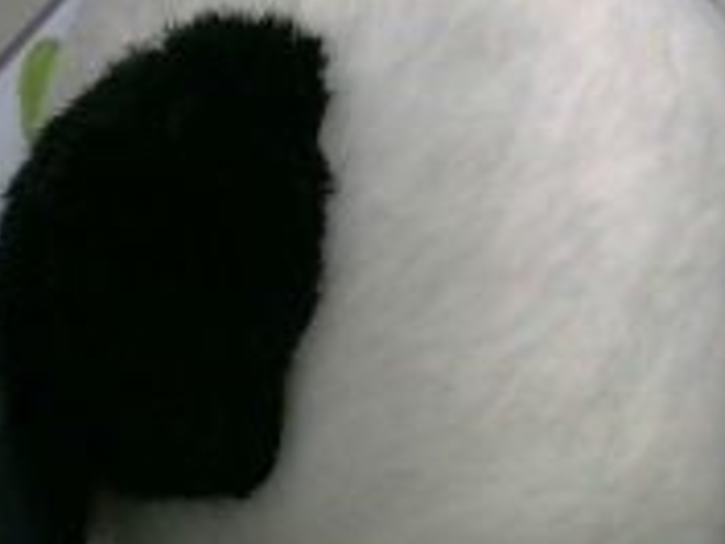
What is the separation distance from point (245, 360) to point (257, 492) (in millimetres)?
13

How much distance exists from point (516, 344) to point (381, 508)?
1.9 cm

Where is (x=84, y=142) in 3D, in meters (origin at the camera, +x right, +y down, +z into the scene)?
(-0.025, -0.012, 0.079)

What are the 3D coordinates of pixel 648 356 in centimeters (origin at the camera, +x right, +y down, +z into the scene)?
(2.6, 0.8, 8.2)

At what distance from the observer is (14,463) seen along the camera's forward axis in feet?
0.247

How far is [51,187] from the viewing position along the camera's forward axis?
0.079 meters

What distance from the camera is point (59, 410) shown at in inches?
3.08

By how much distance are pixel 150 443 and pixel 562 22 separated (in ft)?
0.176

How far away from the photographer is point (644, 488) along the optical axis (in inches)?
3.19

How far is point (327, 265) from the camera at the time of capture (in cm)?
7.9

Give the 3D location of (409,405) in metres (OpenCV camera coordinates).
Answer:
(0.004, 0.012, 0.079)

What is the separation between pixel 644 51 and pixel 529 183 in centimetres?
1.9

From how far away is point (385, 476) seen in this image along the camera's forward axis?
3.14 inches

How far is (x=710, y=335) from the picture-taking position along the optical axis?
85 mm

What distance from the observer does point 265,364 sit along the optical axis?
7.8cm

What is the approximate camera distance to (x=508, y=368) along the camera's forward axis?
0.079 m

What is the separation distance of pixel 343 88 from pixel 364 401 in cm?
2.9
